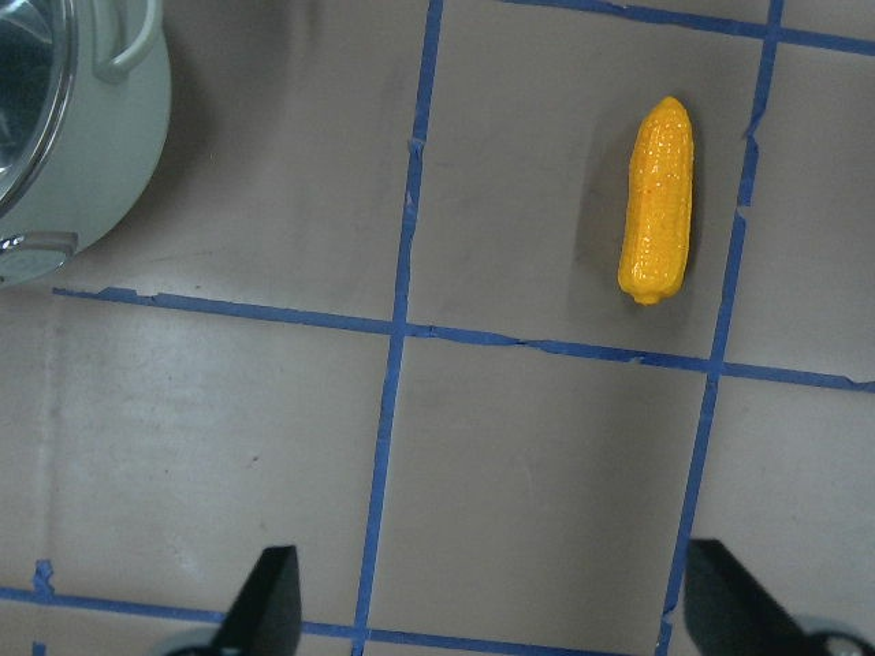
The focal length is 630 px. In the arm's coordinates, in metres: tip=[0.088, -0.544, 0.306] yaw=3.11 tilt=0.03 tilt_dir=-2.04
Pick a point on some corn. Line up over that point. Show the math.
Corn: at (661, 167)
Spot straight below the gripper: (452, 380)
Error right in the picture ≈ 0.139 m
Error up in the picture ≈ 0.145 m
Picture right, in the arm's axes = (cos(yaw), sin(yaw)) = (cos(3.11), sin(3.11)) = (-1.000, 0.032)
Picture up, in the arm's axes = (-sin(yaw), cos(yaw)) = (-0.032, -1.000)
Move = error right × picture right + error up × picture up = 0.139 × (-1.000, 0.032) + 0.145 × (-0.032, -1.000) = (-0.144, -0.141) m
Goal = tip + move = (0.088, -0.544) + (-0.144, -0.141) = (-0.056, -0.685) m
Distance to move = √((-0.144)² + (-0.141)²) = 0.202 m
Lined up to begin with (within 0.02 m)? 0.202 ≥ 0.02, so no
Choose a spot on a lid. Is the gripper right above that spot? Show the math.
Lid: at (34, 26)
Spot straight below the gripper: (452, 380)
Error right in the picture ≈ -0.261 m
Error up in the picture ≈ 0.237 m
Picture right, in the arm's axes = (cos(yaw), sin(yaw)) = (cos(3.11), sin(3.11)) = (-1.000, 0.032)
Picture up, in the arm's axes = (-sin(yaw), cos(yaw)) = (-0.032, -1.000)
Move = error right × picture right + error up × picture up = -0.261 × (-1.000, 0.032) + 0.237 × (-0.032, -1.000) = (0.253, -0.245) m
Goal = tip + move = (0.088, -0.544) + (0.253, -0.245) = (0.341, -0.789) m
Distance to move = √(0.253² + (-0.245)²) = 0.352 m
Lined up (within 0.02 m)? 0.352 ≥ 0.02, so no
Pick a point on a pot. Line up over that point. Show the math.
Pot: at (84, 62)
Spot straight below the gripper: (452, 380)
Error right in the picture ≈ -0.188 m
Error up in the picture ≈ 0.186 m
Picture right, in the arm's axes = (cos(yaw), sin(yaw)) = (cos(3.11), sin(3.11)) = (-1.000, 0.032)
Picture up, in the arm's axes = (-sin(yaw), cos(yaw)) = (-0.032, -1.000)
Move = error right × picture right + error up × picture up = -0.188 × (-1.000, 0.032) + 0.186 × (-0.032, -1.000) = (0.182, -0.192) m
Goal = tip + move = (0.088, -0.544) + (0.182, -0.192) = (0.270, -0.736) m
Distance to move = √(0.182² + (-0.192)²) = 0.265 m
Lined up to begin with (within 0.02 m)? 0.265 ≥ 0.02, so no
